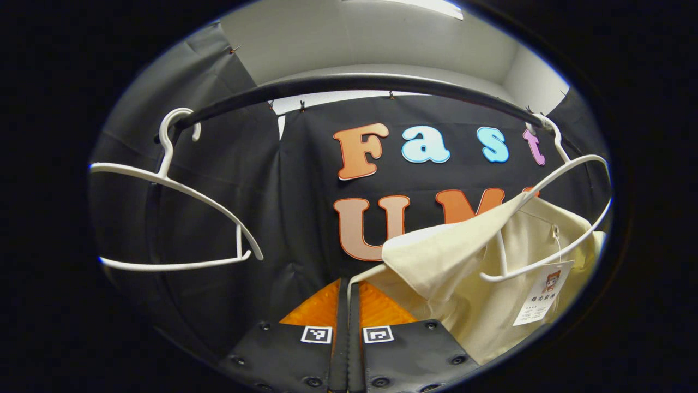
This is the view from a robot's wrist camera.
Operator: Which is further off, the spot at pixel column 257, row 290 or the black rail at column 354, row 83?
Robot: spot at pixel column 257, row 290
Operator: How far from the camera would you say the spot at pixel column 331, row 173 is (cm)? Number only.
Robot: 75.5
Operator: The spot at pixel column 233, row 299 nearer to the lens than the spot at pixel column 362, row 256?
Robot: Yes
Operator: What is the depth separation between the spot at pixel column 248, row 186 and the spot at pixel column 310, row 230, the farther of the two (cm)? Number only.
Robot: 15.4
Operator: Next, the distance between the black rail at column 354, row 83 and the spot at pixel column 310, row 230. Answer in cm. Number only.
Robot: 70.7
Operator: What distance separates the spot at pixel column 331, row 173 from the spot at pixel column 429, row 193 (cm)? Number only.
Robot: 42.6
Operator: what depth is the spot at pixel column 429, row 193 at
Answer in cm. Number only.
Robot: 62.8
